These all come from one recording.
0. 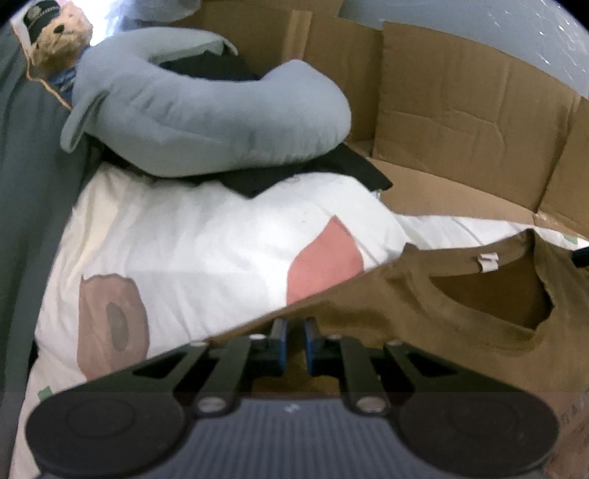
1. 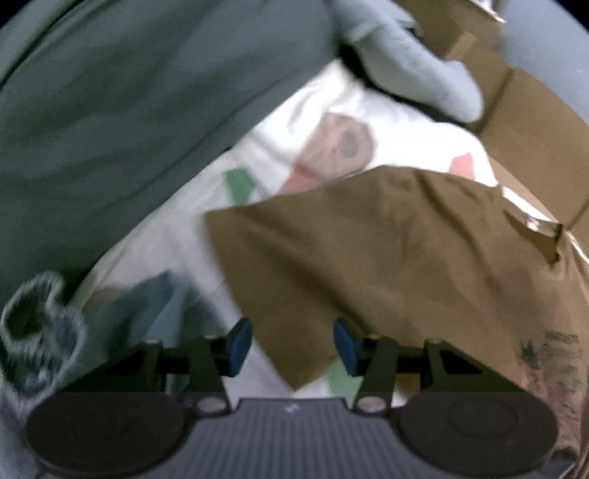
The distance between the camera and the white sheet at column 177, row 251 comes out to 23.0 cm.
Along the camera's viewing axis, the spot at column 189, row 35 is 16.7 cm out.
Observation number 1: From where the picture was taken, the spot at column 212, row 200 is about 26.1 cm away.
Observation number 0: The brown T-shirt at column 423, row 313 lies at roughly 17.4 cm from the camera.
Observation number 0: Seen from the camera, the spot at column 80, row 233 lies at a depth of 17.3 cm.
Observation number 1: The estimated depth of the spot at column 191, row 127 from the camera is 23.1 cm.
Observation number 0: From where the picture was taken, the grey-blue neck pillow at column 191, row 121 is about 16.8 cm away.
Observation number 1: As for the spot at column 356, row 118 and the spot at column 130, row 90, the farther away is the spot at column 356, row 118.
